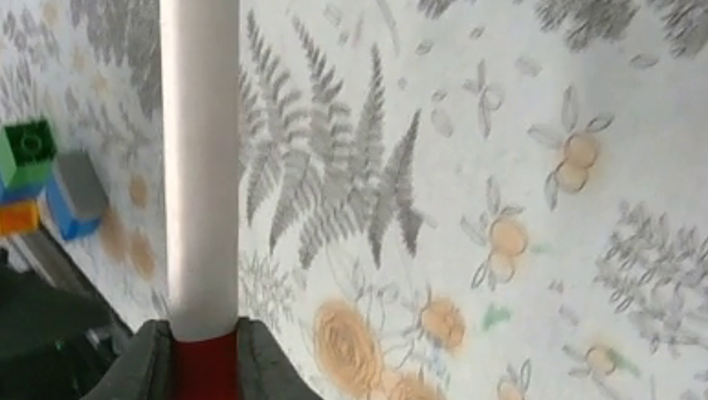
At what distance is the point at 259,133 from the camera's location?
1.096 feet

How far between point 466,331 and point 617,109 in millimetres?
89

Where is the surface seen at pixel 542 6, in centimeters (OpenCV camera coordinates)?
(4.8, -5.1, 22.5)

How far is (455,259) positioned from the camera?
266mm

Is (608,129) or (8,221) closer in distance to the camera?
(608,129)

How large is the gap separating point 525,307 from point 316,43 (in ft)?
0.394

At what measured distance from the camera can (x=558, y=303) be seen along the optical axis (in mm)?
241

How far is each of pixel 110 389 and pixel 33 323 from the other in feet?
1.073

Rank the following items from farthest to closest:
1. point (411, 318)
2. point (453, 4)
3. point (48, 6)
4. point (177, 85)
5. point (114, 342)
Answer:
1. point (114, 342)
2. point (48, 6)
3. point (411, 318)
4. point (453, 4)
5. point (177, 85)

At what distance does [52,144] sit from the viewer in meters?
0.512

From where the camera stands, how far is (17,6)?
1.691 ft

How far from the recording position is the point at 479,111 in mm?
248

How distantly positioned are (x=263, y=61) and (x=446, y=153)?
0.320 ft

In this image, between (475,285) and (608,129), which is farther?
(475,285)

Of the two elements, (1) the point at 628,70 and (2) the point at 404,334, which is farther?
(2) the point at 404,334

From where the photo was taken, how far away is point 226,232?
132 mm

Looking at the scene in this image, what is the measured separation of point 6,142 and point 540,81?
0.384 metres

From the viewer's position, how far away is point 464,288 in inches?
10.46

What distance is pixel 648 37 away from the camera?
20.6 cm

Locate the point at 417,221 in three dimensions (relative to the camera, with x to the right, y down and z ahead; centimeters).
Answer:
(2.0, 0.7, 27.6)

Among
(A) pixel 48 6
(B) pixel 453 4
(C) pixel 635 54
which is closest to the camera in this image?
(C) pixel 635 54

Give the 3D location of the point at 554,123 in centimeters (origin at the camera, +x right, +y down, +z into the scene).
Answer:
(5.3, -2.0, 23.0)

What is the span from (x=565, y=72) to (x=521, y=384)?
0.316 ft
